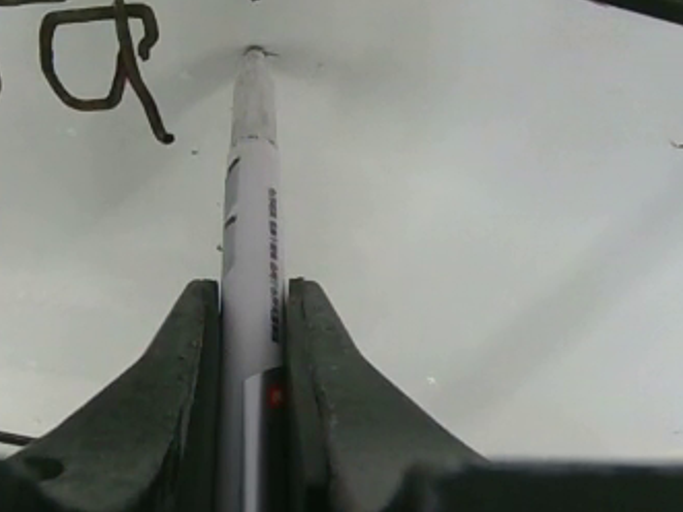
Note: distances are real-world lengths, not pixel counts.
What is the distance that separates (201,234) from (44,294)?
50 mm

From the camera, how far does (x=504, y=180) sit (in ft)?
0.68

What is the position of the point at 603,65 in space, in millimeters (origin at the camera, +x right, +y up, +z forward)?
(53, 39, 186)

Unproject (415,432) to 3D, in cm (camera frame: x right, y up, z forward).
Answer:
(0.7, -1.6, 8.6)

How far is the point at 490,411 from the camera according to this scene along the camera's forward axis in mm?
277

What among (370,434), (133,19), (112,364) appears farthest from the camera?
(112,364)

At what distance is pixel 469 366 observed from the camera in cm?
26.0

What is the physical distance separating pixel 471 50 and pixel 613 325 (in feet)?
0.32

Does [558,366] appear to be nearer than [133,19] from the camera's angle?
No

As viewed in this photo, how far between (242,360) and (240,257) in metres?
0.02

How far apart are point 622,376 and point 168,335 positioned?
0.18m

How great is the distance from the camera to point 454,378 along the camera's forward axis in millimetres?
264

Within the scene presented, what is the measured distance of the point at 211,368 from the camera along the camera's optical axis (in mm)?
106

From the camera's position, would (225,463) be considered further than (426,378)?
No

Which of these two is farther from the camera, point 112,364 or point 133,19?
point 112,364

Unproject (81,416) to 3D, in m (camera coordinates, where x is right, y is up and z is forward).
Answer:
(-0.026, -0.016, 0.089)

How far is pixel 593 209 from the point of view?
0.21 m

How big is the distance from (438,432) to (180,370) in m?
0.03

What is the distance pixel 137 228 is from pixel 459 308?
0.286ft

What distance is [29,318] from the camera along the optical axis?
0.791ft

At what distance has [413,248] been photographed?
0.737 ft

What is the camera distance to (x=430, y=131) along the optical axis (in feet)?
0.65

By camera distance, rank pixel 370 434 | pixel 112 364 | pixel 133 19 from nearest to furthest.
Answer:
pixel 370 434
pixel 133 19
pixel 112 364
